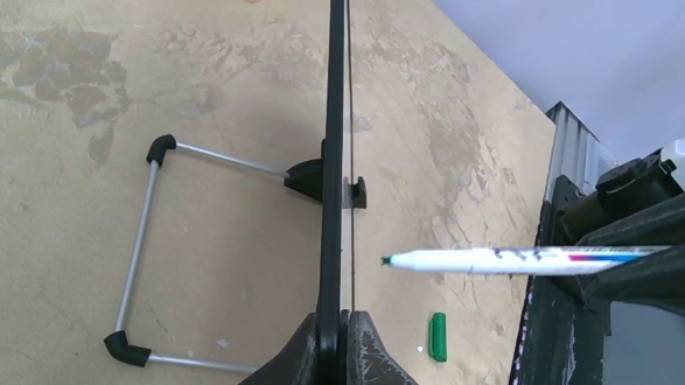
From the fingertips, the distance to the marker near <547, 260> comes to 3 inches.
